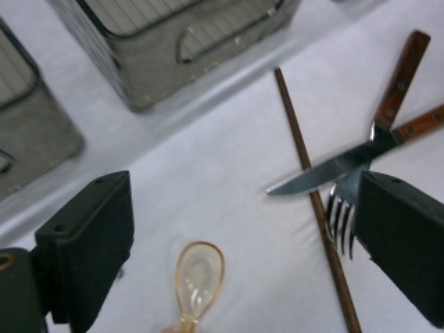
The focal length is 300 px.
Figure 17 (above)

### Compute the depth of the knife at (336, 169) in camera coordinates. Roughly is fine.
approximately 203 mm

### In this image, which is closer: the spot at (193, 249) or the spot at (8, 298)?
the spot at (8, 298)

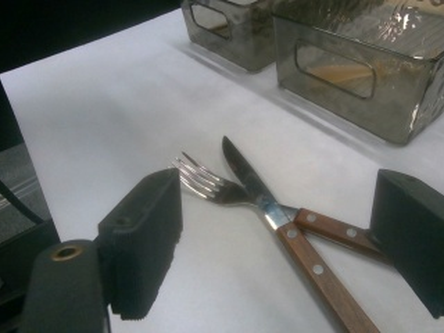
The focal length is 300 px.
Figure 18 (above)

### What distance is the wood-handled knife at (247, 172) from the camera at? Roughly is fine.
approximately 236 mm

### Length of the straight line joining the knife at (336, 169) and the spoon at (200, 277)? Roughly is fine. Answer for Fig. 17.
approximately 113 mm

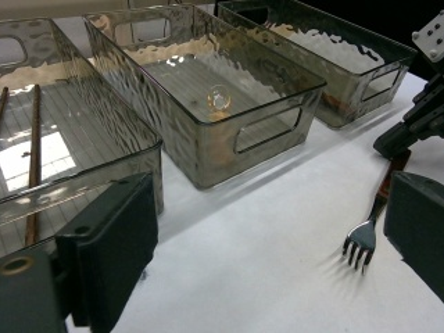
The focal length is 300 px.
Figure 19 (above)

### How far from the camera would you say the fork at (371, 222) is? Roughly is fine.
approximately 252 mm

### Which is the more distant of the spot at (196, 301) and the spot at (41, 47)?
the spot at (41, 47)

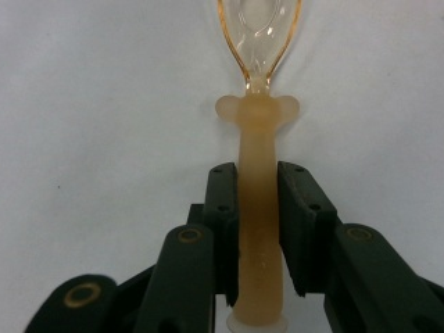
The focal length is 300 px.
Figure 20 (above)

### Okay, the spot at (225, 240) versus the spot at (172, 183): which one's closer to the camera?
the spot at (225, 240)

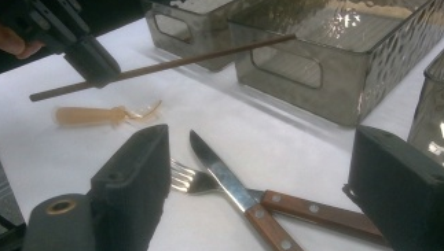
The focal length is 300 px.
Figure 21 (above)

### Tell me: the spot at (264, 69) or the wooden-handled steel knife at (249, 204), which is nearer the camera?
the wooden-handled steel knife at (249, 204)

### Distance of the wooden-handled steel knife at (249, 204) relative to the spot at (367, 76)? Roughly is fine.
approximately 136 mm

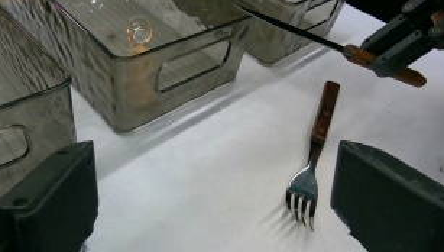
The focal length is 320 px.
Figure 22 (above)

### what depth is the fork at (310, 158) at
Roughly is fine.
approximately 278 mm

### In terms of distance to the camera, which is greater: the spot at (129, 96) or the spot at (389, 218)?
the spot at (129, 96)

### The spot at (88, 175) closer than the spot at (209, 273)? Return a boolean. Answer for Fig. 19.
true

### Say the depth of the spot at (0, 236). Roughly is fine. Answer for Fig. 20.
approximately 119 mm

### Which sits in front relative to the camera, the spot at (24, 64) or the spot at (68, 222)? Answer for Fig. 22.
the spot at (68, 222)

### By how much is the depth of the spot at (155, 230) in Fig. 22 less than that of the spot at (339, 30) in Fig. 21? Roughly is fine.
208 mm

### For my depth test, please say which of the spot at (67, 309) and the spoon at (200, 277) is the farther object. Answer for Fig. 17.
the spoon at (200, 277)

